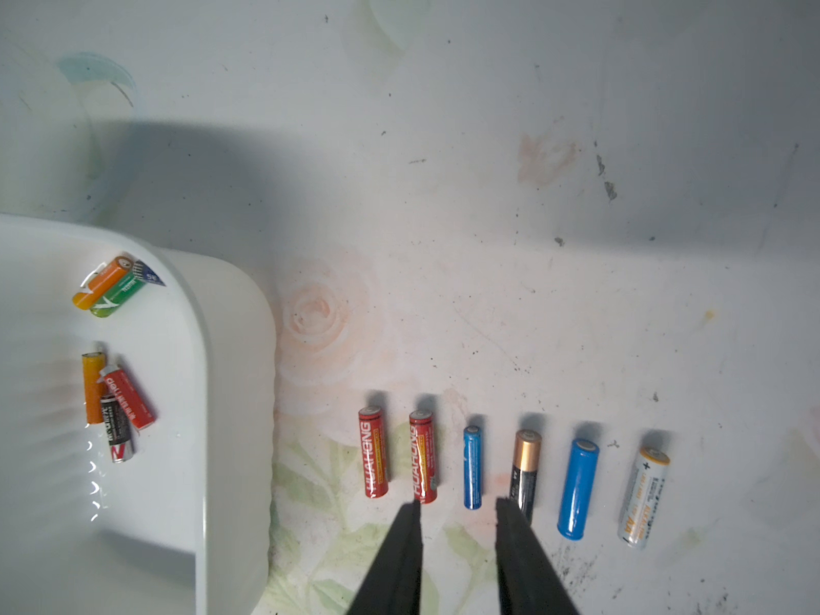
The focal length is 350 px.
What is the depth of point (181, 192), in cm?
20.7
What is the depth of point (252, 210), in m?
0.201
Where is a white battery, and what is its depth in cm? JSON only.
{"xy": [652, 464], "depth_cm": 17.4}
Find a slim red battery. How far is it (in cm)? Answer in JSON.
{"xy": [122, 389], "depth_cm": 21.9}
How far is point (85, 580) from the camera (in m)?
0.233
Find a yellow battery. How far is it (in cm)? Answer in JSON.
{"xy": [95, 360], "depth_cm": 22.1}
